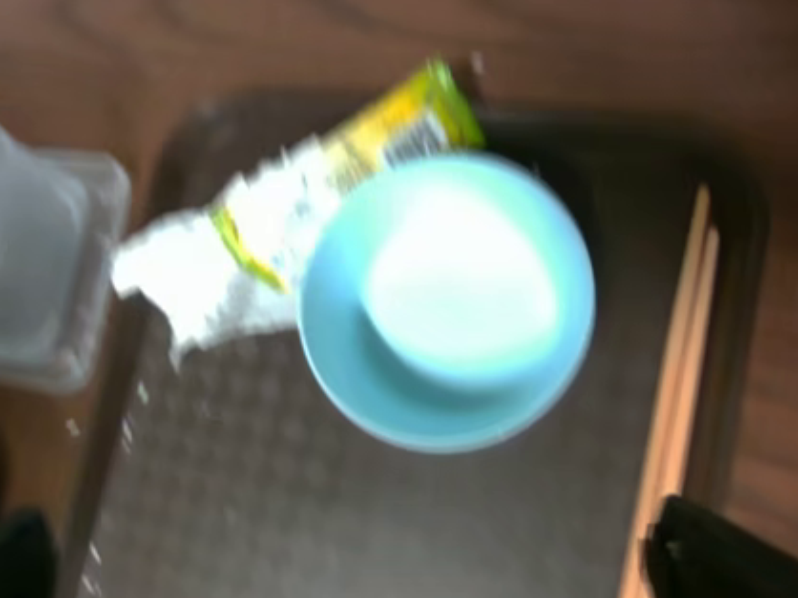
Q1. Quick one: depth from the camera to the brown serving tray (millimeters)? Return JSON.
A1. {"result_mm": 299}

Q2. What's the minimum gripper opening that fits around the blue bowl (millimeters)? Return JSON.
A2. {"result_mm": 119}

